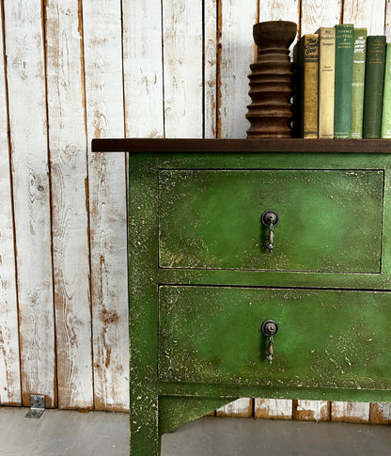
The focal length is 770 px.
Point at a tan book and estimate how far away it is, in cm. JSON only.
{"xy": [326, 81], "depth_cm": 134.0}
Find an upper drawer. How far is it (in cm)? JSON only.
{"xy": [300, 231], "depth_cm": 124.5}
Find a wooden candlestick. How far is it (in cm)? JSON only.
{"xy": [272, 81], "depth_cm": 136.7}
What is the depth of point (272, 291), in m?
1.259
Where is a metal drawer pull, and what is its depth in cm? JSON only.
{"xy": [270, 334], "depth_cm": 125.6}
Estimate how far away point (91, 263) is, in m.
1.671
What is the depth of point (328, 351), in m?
1.261
